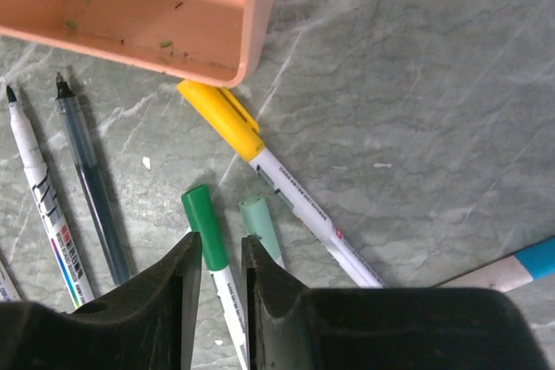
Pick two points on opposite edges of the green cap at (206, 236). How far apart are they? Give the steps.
Actual span ≈ 4.1 cm
Edge pixels: (193, 188), (216, 271)
Span in pixels = sqrt((216 - 193)^2 + (271 - 188)^2) = 86 px
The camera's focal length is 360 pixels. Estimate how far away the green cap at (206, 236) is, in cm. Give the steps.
Depth = focal length * actual span / span in pixels = 360 * 4.1 / 86 = 17.2 cm
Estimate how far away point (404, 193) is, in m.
0.154
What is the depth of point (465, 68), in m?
0.132
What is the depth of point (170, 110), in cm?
15.5
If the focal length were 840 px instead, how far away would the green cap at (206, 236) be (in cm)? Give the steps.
Depth = focal length * actual span / span in pixels = 840 * 4.1 / 86 = 40.0 cm
